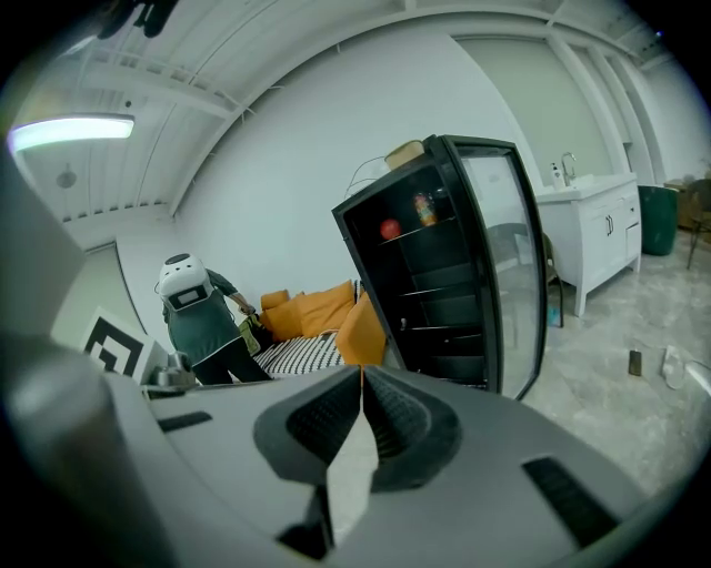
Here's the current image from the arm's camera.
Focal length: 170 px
Question: How far does the bottle at 422,209 lie from the point of view of this shot?
Answer: The bottle at 422,209 is at a depth of 51.0 centimetres.

Question: Estimate the true distance between the shelves at 439,292 and the bottle at 422,209.
Answer: As the crow flies, the shelves at 439,292 to the bottle at 422,209 is 39.5 centimetres.

Question: How far away from the viewer does point 380,130 sit?
Answer: Relative to the camera, point 380,130 sits at a depth of 94.2 centimetres.

Question: From where this photo was taken, how far away is the shelves at 439,292?
Answer: Measured from the camera, the shelves at 439,292 is 73.0 centimetres away.

Question: point 379,140 vs point 293,232, which is further away
Answer: Depth comparison of point 379,140 and point 293,232: the farther is point 293,232.

Question: Determine the distance from point 380,130 to point 321,174.
Answer: In the real scene, point 380,130 and point 321,174 are separated by 54.7 centimetres, point to point.

